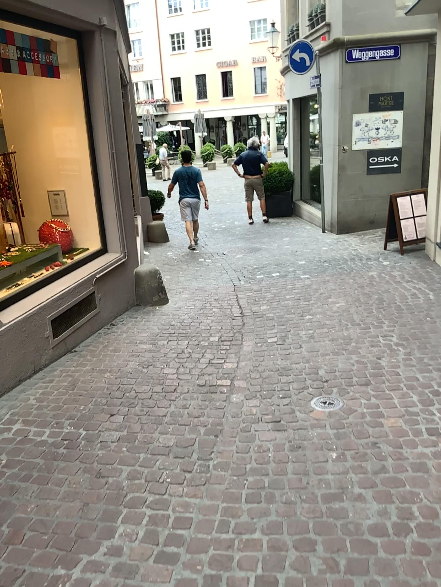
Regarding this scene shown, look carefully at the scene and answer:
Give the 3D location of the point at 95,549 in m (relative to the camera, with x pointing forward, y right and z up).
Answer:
(2.15, -0.52, -1.07)

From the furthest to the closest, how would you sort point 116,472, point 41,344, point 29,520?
point 41,344 > point 116,472 > point 29,520

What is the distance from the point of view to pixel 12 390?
3.61m

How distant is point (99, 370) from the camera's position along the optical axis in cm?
396

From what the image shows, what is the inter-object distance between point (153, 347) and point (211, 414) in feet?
4.41

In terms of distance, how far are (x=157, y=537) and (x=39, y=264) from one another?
119 inches

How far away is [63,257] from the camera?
488cm

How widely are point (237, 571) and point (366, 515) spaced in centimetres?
63

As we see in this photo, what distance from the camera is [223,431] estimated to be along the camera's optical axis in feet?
10.1

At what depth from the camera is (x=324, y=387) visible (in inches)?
140

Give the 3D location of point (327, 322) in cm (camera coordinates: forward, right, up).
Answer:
(478, 99, -27)

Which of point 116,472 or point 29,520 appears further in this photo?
point 116,472

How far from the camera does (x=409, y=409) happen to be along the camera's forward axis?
3.14 meters

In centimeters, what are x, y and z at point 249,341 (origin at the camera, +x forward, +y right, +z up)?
(451, 26, -42)

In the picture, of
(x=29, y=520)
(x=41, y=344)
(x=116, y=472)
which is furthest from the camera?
(x=41, y=344)

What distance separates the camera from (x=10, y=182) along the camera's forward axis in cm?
470

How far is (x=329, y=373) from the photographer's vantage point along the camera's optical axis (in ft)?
12.4

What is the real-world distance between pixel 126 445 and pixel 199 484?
555 mm

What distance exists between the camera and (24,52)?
3908 mm

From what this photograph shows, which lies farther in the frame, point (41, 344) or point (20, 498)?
point (41, 344)

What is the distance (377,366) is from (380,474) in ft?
4.56

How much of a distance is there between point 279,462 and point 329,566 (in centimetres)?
74
